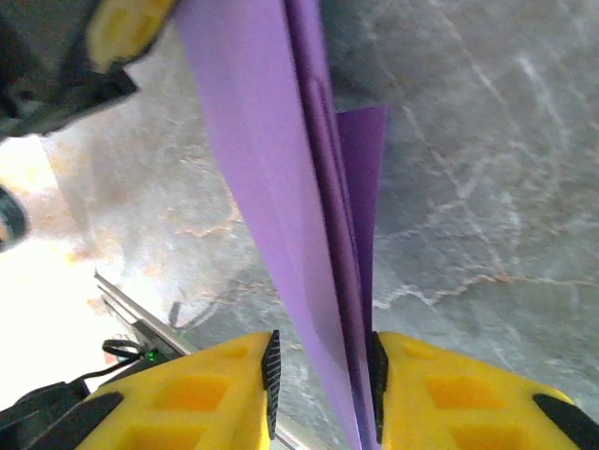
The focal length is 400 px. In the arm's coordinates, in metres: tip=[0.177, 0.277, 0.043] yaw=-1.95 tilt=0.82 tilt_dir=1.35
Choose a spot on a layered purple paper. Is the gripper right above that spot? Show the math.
Layered purple paper: pixel (246, 13)
Going straight down, the gripper lands at: (360, 323)
Offset right in the image: about -0.053 m
Offset up in the image: about 0.065 m
Image right, in the arm's axes = (cos(yaw), sin(yaw)) = (cos(-1.95), sin(-1.95)) = (-0.370, -0.929)
Image up, in the arm's axes = (-sin(yaw), cos(yaw)) = (0.929, -0.370)
Move = offset right * image right + offset up * image up = -0.053 * (-0.370, -0.929) + 0.065 * (0.929, -0.370) = (0.080, 0.025) m
Goal = tip + move = (0.177, 0.277) + (0.080, 0.025) = (0.257, 0.302) m
Distance to move = sqrt(0.080^2 + 0.025^2) = 0.084 m
Lined up (within 0.02 m)? 0.084 >= 0.02, so no
